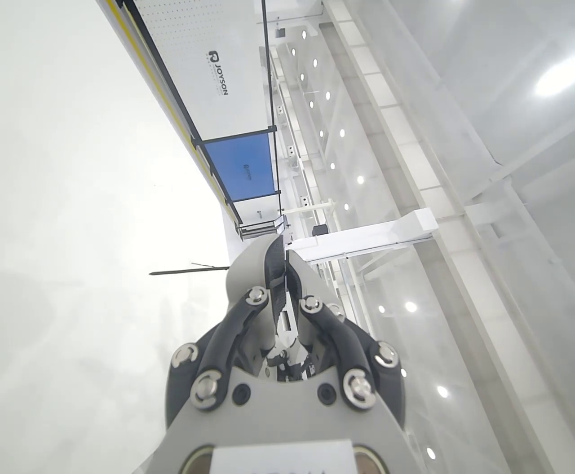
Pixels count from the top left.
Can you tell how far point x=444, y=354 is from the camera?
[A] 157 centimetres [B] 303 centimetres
B
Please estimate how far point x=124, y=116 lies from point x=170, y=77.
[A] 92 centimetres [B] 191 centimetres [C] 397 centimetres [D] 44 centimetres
B
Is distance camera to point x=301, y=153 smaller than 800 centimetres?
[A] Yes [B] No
A
